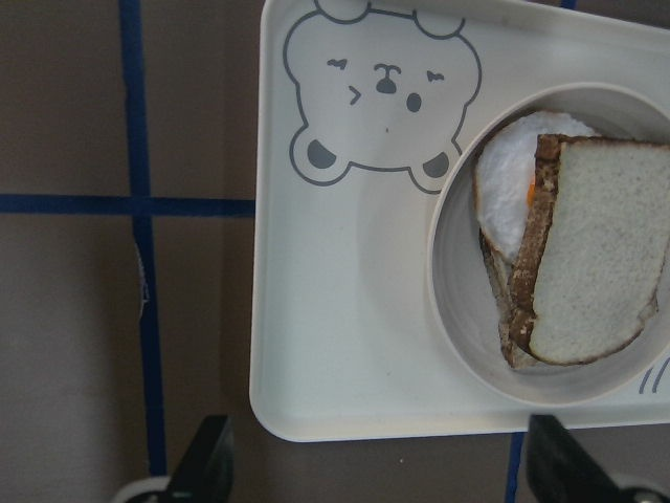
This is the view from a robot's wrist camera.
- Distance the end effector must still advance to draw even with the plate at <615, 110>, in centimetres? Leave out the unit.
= 13.1
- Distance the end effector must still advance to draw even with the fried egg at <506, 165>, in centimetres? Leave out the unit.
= 11.4
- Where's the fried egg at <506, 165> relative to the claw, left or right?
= right
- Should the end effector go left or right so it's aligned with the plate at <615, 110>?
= right
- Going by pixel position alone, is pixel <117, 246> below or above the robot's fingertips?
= above
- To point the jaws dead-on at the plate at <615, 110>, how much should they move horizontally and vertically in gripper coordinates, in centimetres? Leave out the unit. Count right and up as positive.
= 14.4, 12.5
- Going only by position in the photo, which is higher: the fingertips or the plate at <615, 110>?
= the plate at <615, 110>
